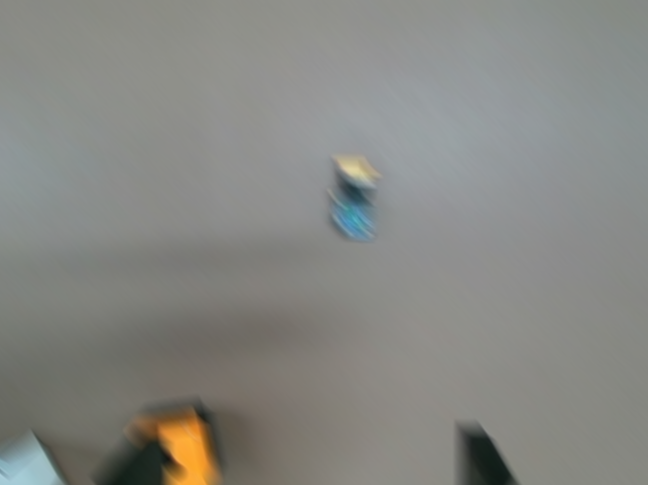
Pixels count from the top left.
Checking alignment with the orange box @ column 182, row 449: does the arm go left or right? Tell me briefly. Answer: From what I can see, left.
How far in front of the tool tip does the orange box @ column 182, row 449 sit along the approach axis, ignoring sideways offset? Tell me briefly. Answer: 0.368 m forward.
